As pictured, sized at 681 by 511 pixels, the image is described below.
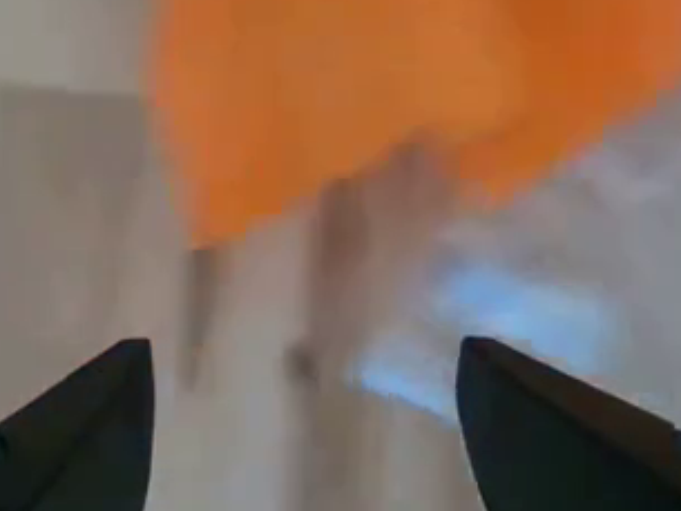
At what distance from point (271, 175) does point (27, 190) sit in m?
0.066

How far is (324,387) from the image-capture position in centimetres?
18.8

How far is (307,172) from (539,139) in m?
0.067

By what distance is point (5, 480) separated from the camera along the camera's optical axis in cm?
6.0

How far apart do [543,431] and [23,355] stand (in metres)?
0.137

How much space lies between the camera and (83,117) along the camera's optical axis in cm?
19.1

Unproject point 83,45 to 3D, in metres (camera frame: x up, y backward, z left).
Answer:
(0.059, -0.195, 0.072)

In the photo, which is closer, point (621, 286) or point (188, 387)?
point (188, 387)

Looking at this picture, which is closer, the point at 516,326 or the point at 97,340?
the point at 97,340

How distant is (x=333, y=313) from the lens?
19.3cm

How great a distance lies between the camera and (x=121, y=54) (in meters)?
0.196

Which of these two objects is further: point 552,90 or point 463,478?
point 552,90

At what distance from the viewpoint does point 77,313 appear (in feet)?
0.590

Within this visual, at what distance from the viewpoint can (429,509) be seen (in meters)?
0.187

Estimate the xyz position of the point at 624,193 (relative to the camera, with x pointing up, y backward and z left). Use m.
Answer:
(0.018, -0.214, -0.078)

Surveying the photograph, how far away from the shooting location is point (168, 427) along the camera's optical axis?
0.179m

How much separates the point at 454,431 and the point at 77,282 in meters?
0.105

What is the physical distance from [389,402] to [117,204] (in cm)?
8.9

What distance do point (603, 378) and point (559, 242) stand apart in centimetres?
3.8

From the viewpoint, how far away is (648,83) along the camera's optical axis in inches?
8.75

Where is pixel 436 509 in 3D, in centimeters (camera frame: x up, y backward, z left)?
(-6.4, -18.7, -2.4)
